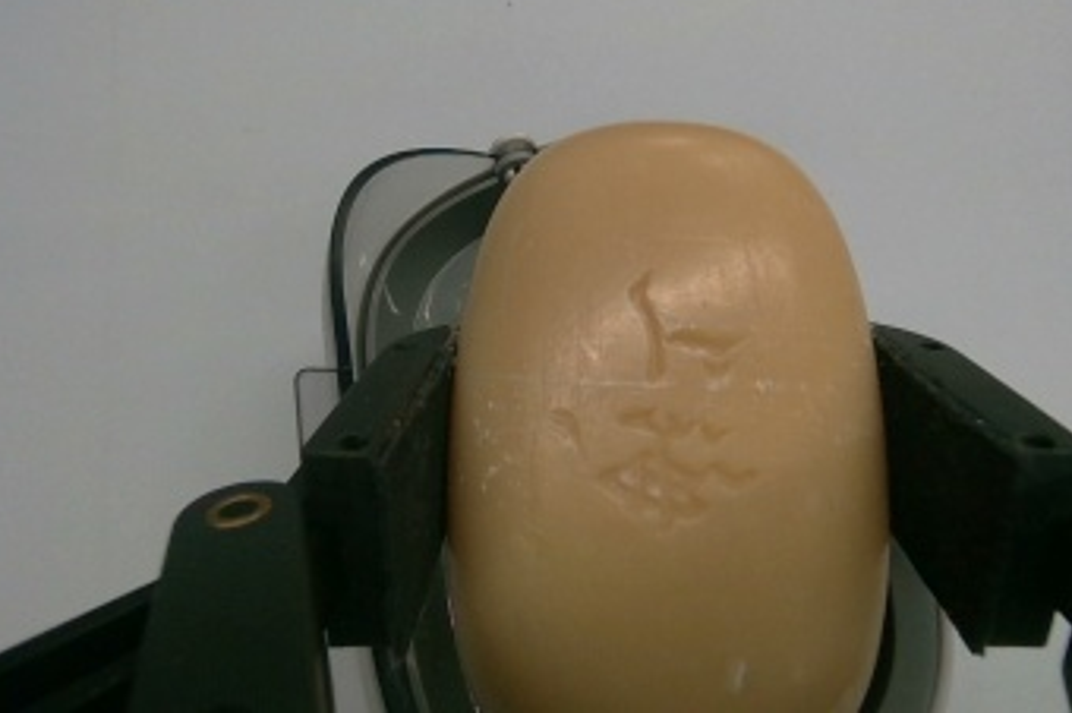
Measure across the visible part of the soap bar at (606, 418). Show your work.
Actual span ≈ 5.3 cm
Edges: (455, 418), (881, 418)
Span in the image = 881 − 455 = 426 px
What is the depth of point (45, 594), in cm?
14.2
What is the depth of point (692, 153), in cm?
9.1
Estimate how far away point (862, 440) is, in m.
0.083
